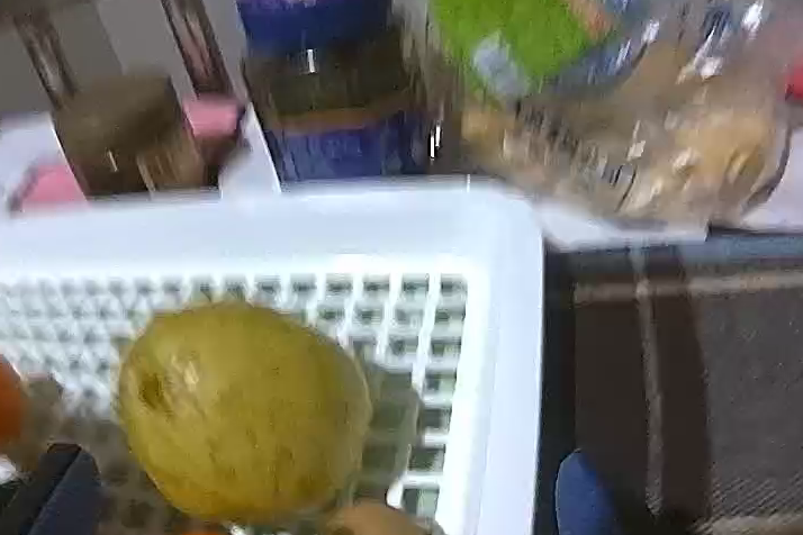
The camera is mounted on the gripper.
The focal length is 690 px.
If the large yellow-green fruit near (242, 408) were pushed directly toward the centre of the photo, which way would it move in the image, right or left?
right

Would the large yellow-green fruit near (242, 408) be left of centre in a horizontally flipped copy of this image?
no

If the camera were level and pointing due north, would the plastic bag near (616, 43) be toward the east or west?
east

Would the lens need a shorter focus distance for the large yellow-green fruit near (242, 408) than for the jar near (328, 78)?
yes

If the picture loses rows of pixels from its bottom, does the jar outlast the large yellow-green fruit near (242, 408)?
yes

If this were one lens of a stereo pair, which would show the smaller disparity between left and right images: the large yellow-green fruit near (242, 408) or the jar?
the jar

